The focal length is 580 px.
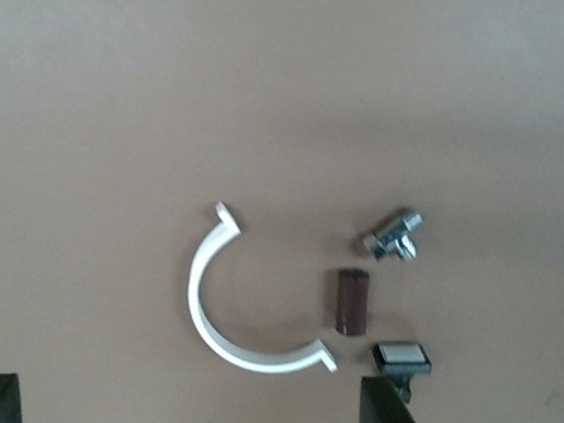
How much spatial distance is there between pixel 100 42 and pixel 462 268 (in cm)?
41.1

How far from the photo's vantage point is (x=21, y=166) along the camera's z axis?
0.517 meters

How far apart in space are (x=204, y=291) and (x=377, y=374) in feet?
0.662

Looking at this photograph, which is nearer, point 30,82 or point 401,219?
point 30,82

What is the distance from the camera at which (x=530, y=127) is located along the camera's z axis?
1.855 ft

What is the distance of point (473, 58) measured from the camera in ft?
1.778

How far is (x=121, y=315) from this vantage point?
567 millimetres

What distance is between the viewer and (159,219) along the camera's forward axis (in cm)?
54.6

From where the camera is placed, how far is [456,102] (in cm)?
55.1

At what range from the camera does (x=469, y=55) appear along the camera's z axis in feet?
1.774

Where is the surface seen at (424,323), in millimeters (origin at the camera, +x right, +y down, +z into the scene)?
(144, 114, 607)

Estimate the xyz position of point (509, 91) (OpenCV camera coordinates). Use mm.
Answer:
(211, -112, 554)

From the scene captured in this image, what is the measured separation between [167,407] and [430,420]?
28.0cm

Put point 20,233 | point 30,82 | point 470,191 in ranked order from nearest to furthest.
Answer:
point 30,82, point 20,233, point 470,191

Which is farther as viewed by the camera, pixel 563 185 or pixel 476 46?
pixel 563 185

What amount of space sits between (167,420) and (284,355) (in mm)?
144

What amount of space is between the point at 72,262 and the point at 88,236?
0.106 feet

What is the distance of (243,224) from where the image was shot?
1.829 ft

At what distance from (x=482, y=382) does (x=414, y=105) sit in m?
0.304

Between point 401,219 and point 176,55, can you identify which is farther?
point 401,219

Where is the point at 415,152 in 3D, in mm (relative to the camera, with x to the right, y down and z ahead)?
(125, -56, 559)

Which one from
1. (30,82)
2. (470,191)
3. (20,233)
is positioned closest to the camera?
(30,82)

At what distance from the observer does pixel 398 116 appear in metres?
0.548
